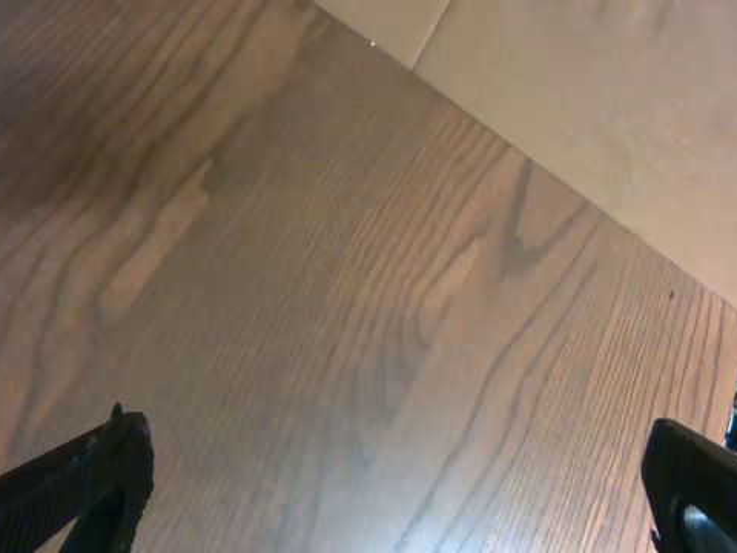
In this picture, how far from the camera is the spot at (705, 175)? Reply in plain English.
Answer: Approximately 333 mm.
What's the depth to the spot at (168, 117)? Reply in plain English.
Answer: Roughly 339 mm.
What's the depth of the spot at (327, 272) in this frame? Reply in plain English.
Answer: About 345 mm.
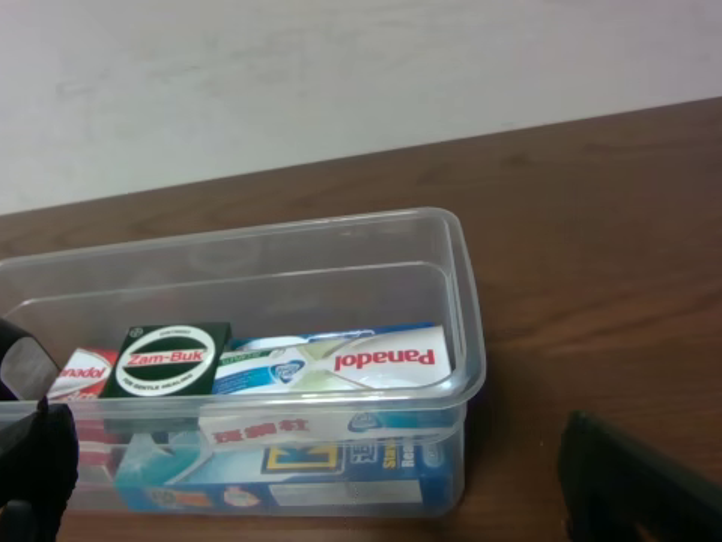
In this picture, how far from the camera is the spot at (694, 351)? Reply in plain English.
Answer: Approximately 291 mm.
What's the depth to the spot at (686, 163)? Reply in plain English.
Answer: Roughly 455 mm.
What's the depth of the spot at (20, 440) in this frame? Reply in plain English.
Answer: About 73 mm.
